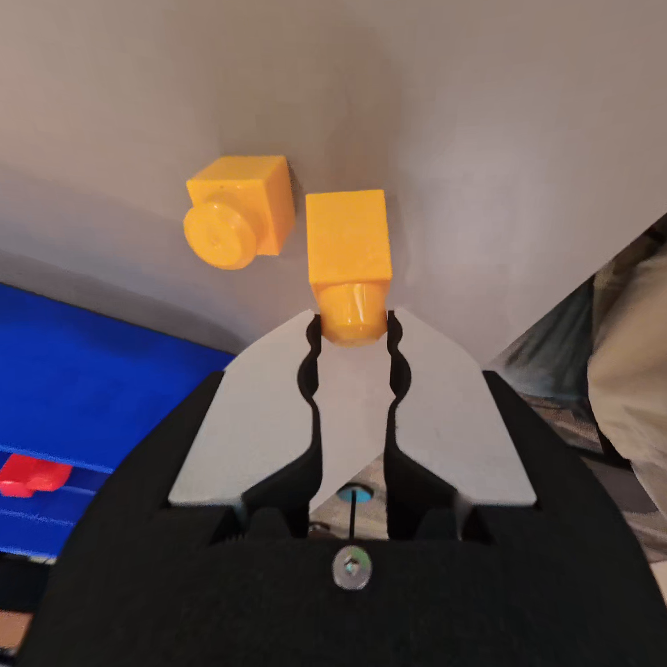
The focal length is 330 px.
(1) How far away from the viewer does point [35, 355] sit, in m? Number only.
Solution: 0.197
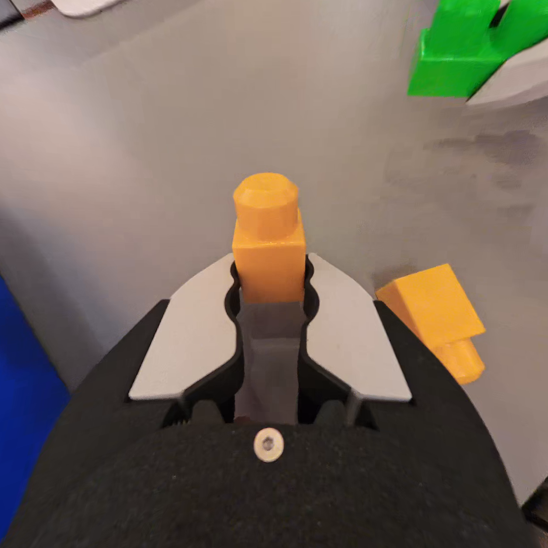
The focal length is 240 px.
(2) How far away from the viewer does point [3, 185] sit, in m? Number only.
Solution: 0.200
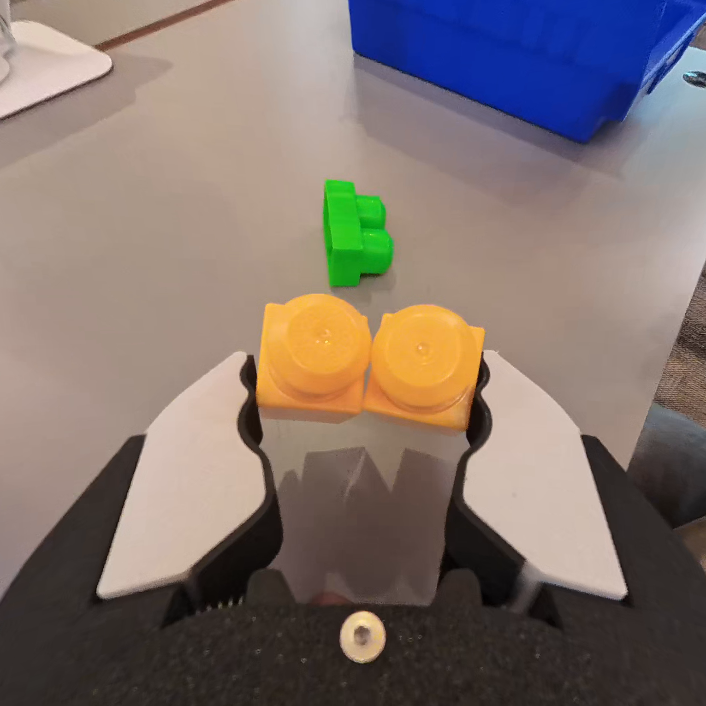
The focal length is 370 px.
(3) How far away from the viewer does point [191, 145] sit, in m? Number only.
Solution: 0.330
